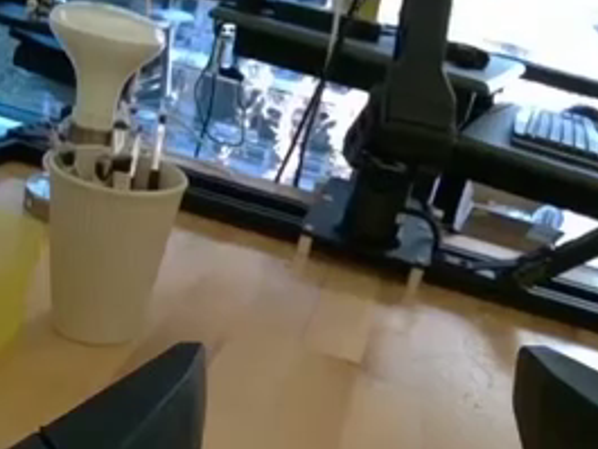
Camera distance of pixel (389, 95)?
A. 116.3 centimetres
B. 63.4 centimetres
B.
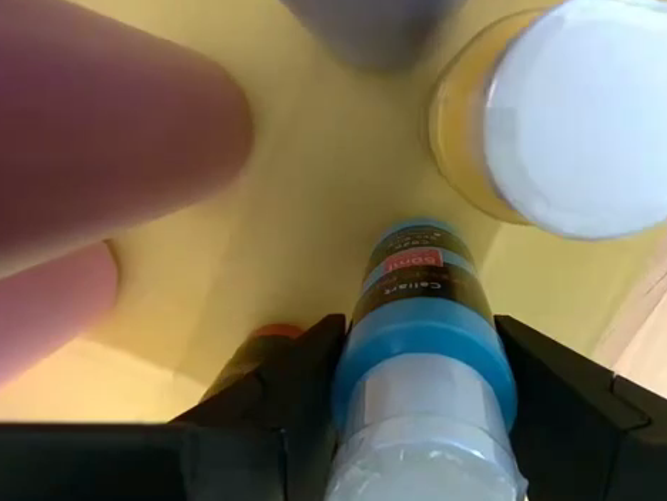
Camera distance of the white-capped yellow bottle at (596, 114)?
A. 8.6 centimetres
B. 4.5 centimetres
B.
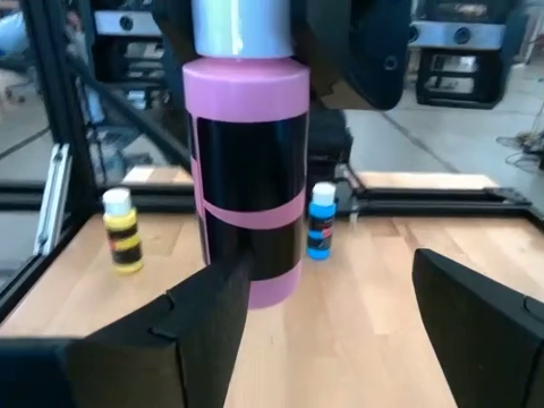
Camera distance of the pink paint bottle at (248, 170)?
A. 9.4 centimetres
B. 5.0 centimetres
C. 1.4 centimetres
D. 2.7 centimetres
A.
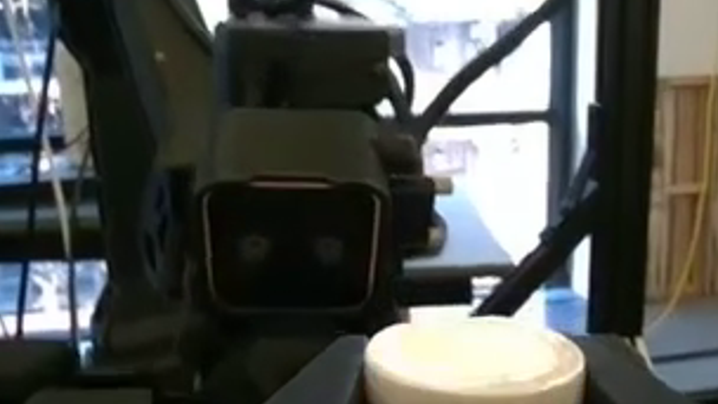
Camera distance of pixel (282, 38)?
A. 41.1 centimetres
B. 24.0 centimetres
B.
